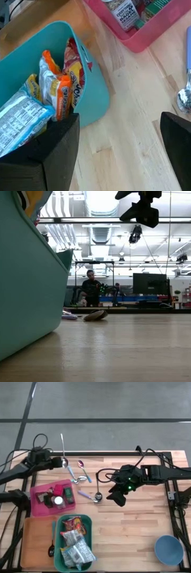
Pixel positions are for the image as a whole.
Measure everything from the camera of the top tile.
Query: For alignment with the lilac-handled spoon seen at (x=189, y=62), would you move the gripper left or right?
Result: Hmm, right.
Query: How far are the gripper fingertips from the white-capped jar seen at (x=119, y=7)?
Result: I'd put it at 29.3 cm.
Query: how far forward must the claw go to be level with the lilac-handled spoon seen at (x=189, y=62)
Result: The lilac-handled spoon seen at (x=189, y=62) is 22.8 cm ahead.
